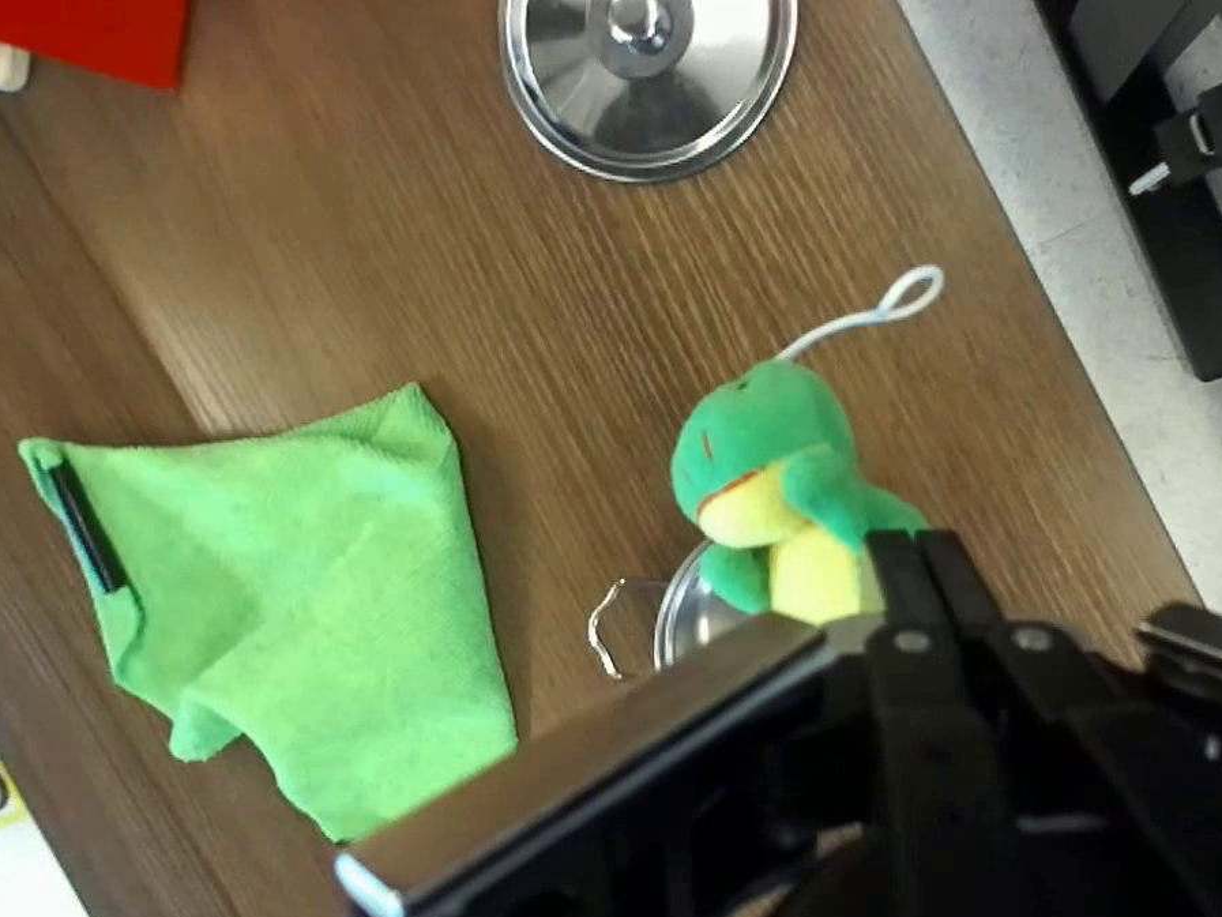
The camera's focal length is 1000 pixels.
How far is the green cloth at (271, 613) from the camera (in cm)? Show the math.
Real size ≈ 13.7 cm
Opposite edges: (236, 440), (314, 817)
Size in pixels = √((314 − 236)² + (817 − 440)²) = 385 px
Distance from the camera = focal length × real size / size in pixels = 1000 × 13.7 / 385 = 35.6 cm
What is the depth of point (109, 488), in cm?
35.9
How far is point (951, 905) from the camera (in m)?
0.079
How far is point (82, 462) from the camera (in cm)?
36.0
